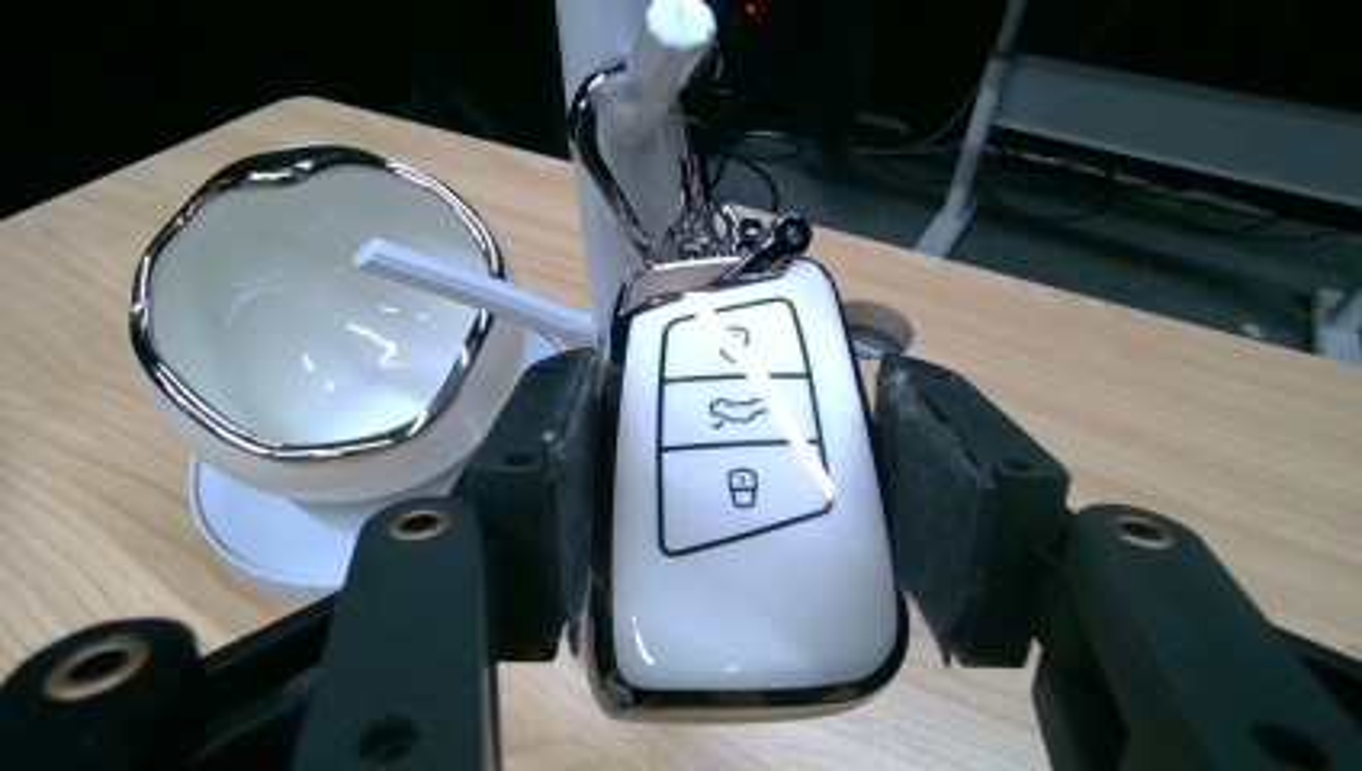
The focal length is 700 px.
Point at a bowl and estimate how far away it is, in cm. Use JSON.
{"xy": [332, 377], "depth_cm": 29.8}
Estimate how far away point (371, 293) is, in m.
0.304
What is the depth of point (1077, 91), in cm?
136.8
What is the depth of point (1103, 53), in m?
1.497
